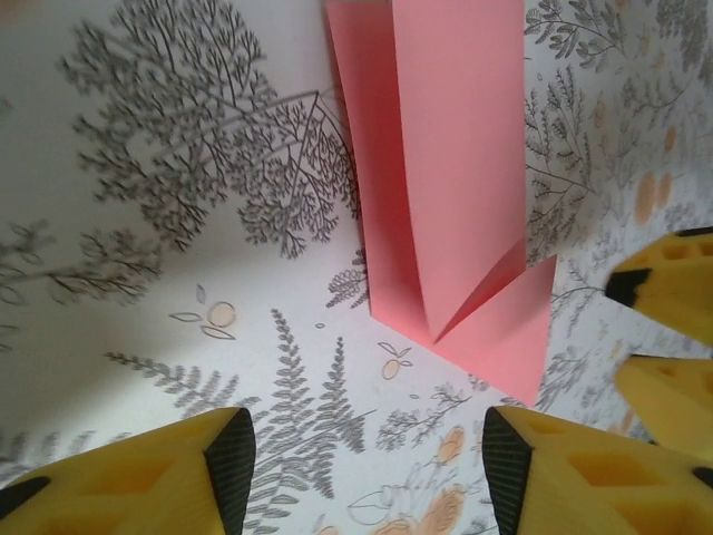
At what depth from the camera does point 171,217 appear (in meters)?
0.10

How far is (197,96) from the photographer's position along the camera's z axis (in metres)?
0.10

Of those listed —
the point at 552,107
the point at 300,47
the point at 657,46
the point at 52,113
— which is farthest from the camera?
the point at 657,46

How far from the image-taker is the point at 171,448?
72mm

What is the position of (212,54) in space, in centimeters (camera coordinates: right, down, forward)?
(-3.6, -5.1, 10.4)

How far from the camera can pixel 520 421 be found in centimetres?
8.1

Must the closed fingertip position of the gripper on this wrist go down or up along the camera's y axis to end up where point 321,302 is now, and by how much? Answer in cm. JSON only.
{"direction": "up", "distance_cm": 2.3}

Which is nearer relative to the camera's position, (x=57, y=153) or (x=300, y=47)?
(x=57, y=153)

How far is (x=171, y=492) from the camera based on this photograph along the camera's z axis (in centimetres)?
6.1

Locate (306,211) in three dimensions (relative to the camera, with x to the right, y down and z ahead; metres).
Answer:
(-0.016, -0.017, 0.129)

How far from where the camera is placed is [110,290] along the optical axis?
99mm

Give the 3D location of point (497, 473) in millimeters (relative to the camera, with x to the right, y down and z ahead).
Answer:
(27, 41, 86)

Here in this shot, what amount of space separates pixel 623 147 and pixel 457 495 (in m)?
0.23

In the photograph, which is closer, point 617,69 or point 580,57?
point 580,57

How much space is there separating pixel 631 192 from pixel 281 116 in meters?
0.27

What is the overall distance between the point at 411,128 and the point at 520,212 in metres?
0.08

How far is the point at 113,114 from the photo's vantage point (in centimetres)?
9.3

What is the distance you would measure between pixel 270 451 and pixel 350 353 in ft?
0.13

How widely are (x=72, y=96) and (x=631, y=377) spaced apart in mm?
184

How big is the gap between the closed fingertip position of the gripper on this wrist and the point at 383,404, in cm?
7.5

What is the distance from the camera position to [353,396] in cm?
15.5

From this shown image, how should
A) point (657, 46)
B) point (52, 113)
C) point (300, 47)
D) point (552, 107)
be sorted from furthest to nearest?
point (657, 46), point (552, 107), point (300, 47), point (52, 113)

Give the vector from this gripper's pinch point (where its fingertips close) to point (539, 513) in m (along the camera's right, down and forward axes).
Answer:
(0.026, 0.004, -0.027)

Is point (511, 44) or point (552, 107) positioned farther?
point (552, 107)

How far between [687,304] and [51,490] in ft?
0.75

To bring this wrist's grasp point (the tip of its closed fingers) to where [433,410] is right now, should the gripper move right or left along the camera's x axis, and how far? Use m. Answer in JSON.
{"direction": "right", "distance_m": 0.030}

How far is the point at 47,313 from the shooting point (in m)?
0.09
